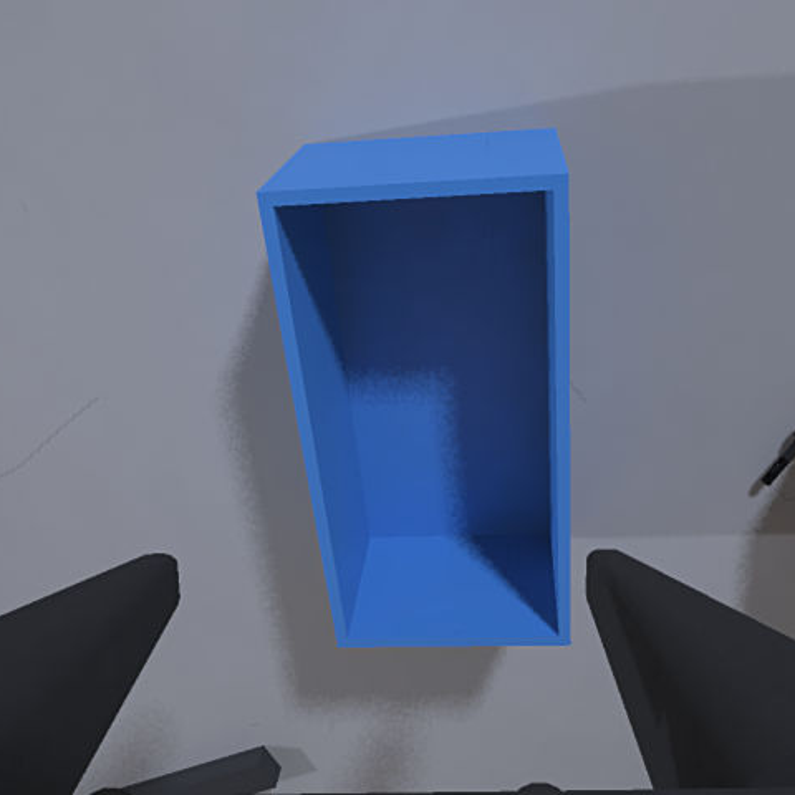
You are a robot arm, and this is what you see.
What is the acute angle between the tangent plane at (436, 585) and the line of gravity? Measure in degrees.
0

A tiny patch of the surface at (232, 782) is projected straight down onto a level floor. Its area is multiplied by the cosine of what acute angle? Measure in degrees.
1

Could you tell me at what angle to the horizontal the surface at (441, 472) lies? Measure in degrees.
0

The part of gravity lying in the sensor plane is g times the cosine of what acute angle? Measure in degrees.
61

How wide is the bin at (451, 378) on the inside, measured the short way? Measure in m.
0.052

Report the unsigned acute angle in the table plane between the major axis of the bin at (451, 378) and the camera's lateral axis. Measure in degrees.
84

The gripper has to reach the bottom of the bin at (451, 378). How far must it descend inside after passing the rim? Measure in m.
0.041

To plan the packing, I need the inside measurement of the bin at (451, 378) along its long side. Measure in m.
0.109

